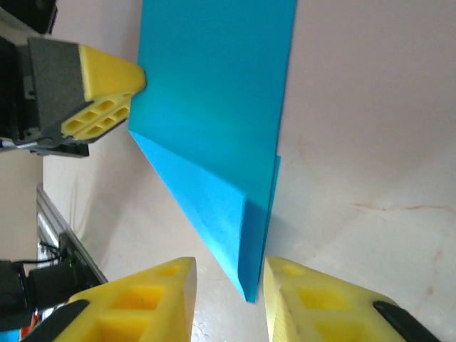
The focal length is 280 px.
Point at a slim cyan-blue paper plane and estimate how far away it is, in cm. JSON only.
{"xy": [204, 117], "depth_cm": 17.7}
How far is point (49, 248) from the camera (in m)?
0.502
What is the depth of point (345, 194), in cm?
13.8
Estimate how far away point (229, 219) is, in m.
0.166
